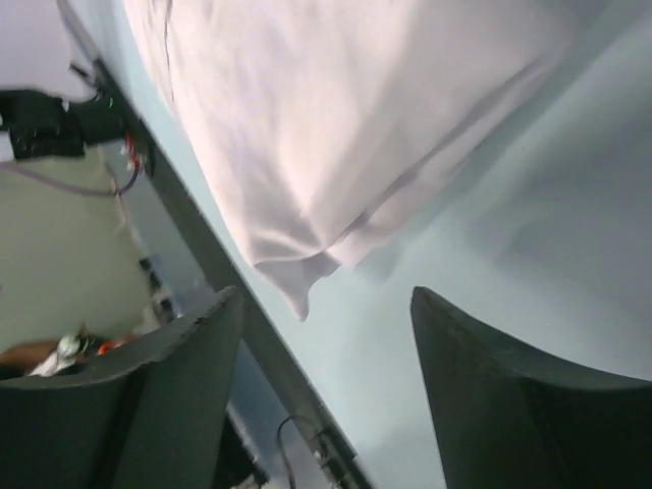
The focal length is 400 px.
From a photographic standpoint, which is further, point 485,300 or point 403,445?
point 403,445

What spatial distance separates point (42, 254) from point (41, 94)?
134.1 cm

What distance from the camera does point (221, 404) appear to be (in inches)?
4.61

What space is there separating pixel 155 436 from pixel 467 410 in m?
0.07

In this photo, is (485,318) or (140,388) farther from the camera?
(485,318)

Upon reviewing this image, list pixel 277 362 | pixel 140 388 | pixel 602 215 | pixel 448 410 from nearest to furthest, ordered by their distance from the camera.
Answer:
pixel 140 388
pixel 448 410
pixel 602 215
pixel 277 362

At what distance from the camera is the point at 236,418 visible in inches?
30.34

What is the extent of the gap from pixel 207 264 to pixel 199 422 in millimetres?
455

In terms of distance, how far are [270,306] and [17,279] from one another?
5.266 ft

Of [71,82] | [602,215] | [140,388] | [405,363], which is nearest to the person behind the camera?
[140,388]

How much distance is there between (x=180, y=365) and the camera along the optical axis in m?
0.09

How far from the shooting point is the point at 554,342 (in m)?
0.16

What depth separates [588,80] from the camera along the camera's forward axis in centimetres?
12.0

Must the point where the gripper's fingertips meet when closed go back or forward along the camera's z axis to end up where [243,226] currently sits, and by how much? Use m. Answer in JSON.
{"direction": "forward", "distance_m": 0.031}

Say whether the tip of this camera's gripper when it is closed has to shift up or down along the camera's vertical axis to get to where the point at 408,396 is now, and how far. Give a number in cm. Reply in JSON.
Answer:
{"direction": "down", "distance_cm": 9.1}

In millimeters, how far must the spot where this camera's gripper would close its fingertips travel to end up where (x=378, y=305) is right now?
115

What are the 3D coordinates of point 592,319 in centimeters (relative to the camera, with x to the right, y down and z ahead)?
(9.9, 3.0, 14.7)

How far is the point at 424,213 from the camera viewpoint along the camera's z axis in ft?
0.65

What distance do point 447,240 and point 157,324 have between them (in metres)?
1.18

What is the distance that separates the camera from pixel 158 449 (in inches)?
2.98

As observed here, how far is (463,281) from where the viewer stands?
192mm

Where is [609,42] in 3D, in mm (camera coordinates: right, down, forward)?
(80, -56, 113)

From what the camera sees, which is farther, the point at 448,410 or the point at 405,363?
the point at 405,363

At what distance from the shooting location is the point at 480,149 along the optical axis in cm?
15.9

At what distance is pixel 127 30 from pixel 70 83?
1.373ft

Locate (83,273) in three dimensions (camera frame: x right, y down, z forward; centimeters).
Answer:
(-102.2, 14.3, 163.7)

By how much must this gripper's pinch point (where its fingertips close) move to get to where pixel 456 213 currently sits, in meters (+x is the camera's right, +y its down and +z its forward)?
(0.059, -0.029, 0.031)
